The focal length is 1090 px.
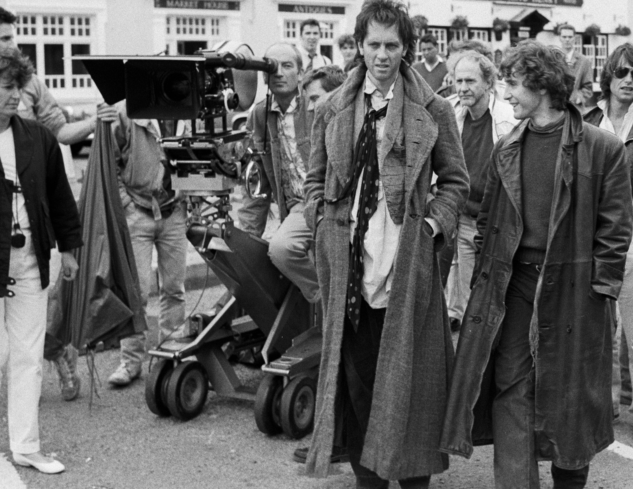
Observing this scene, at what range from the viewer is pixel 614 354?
228 inches

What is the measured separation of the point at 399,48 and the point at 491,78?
2.39 m

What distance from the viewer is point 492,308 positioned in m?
4.38

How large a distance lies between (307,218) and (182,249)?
7.09 feet

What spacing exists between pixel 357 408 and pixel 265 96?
239cm

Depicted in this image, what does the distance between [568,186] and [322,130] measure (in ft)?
3.48

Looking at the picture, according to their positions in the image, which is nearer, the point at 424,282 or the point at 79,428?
the point at 424,282

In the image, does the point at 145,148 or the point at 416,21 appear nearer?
the point at 416,21

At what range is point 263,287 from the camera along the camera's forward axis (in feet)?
18.9

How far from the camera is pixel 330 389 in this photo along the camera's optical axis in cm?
445

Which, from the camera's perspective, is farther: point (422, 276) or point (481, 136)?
point (481, 136)

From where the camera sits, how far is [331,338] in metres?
4.47

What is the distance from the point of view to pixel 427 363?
4434mm

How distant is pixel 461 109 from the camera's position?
6.80m

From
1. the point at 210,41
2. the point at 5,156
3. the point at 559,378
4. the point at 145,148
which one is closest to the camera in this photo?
the point at 559,378

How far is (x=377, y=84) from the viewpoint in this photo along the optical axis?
176 inches

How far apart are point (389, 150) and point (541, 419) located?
4.07ft

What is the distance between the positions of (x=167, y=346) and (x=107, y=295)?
429 millimetres

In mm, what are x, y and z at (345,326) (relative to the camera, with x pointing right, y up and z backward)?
(118, -337, -4486)

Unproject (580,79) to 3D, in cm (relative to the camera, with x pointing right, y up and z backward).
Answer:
(199, 125, -815)

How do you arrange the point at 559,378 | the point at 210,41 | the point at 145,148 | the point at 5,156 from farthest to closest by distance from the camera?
the point at 210,41, the point at 145,148, the point at 5,156, the point at 559,378

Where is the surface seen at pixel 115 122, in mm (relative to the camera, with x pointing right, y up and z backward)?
(-1123, 681, -6072)

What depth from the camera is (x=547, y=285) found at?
4.28m
